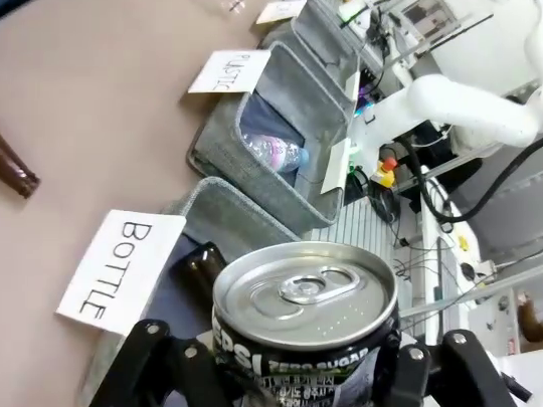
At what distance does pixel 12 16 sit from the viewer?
372mm

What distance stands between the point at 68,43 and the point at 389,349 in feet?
1.805

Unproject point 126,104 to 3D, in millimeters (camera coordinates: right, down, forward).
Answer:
(-210, -144, 486)

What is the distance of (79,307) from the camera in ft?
1.034

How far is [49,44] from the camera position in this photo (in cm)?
41.4

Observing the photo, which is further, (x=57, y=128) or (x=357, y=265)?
(x=57, y=128)

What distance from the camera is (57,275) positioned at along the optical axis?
32.6 centimetres

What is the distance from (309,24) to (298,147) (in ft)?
1.362

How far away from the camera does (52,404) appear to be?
26.4 centimetres

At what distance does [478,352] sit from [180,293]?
37.0 centimetres

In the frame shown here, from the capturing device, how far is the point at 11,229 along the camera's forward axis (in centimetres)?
30.5

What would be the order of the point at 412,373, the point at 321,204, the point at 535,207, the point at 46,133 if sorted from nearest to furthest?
the point at 412,373 → the point at 46,133 → the point at 321,204 → the point at 535,207

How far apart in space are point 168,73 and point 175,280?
14.12 inches

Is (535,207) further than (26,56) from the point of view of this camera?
Yes

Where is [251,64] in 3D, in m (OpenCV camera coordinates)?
(-0.034, -0.234, 0.586)

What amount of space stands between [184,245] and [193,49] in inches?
16.35

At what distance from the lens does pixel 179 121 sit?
557 millimetres

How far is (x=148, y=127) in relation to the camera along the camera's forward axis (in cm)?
50.3

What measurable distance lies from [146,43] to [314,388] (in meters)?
0.619

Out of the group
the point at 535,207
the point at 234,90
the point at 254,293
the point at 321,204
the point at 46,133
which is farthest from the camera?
the point at 535,207

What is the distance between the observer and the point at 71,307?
0.315 m

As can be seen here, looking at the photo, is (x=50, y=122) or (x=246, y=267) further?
(x=50, y=122)

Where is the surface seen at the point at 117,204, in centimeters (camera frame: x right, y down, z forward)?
(-18.8, 0.0, 41.8)
